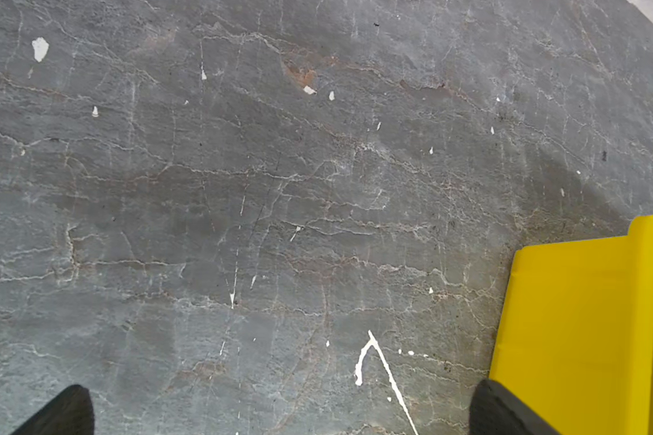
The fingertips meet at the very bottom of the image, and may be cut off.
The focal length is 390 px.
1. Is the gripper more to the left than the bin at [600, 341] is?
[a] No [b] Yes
b
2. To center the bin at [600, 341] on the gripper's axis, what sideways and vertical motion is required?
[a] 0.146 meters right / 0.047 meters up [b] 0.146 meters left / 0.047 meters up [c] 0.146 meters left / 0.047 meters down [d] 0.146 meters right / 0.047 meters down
d
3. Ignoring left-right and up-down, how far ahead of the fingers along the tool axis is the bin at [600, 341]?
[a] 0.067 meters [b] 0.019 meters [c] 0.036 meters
a
